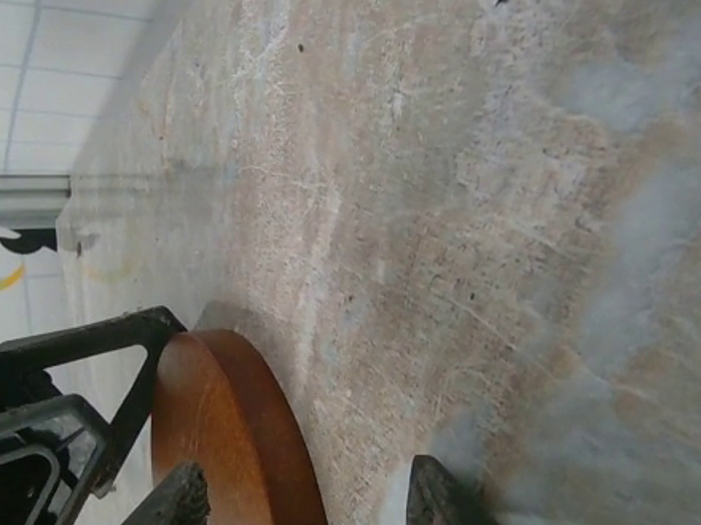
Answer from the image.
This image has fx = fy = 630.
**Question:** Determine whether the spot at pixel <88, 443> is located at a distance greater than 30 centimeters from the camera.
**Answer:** No.

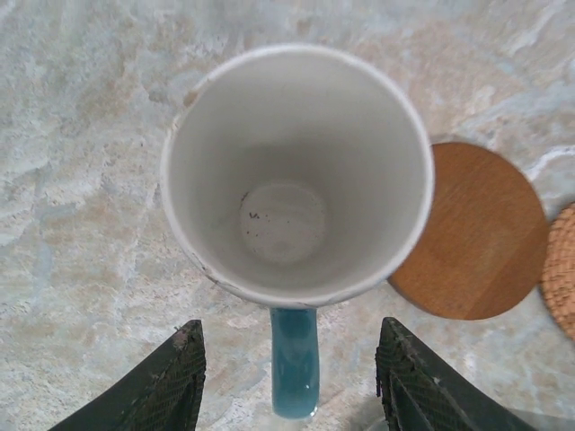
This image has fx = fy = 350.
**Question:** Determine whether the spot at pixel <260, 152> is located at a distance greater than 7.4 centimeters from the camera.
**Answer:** Yes.

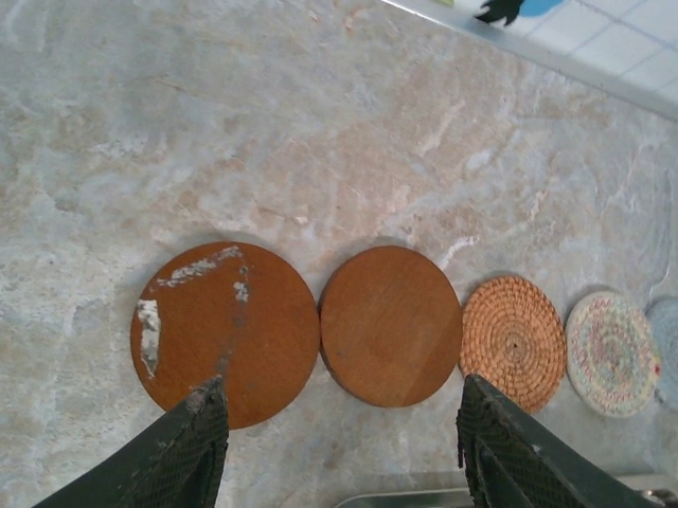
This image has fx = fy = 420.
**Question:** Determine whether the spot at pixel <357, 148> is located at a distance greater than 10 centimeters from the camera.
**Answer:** Yes.

